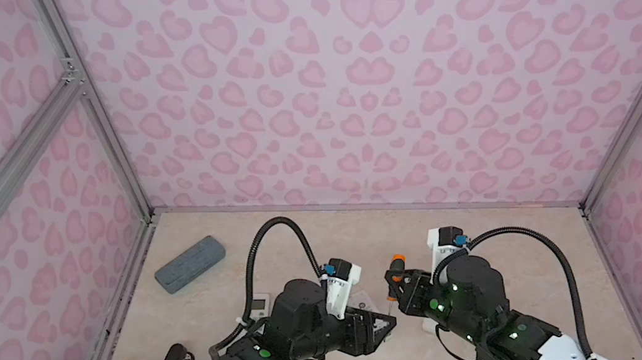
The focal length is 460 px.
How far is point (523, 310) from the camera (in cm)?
103.6
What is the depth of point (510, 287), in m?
1.075
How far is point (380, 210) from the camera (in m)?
1.231
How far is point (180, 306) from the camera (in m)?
1.044
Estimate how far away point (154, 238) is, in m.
1.177
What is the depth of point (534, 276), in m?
1.096
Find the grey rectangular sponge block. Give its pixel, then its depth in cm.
(181, 269), 106.9 cm
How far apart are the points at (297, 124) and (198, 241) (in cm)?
36.9
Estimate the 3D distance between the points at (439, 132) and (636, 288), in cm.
59.8
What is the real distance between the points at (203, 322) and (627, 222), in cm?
103.4
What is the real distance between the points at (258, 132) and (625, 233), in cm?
92.4
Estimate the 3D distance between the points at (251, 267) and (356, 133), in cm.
56.6
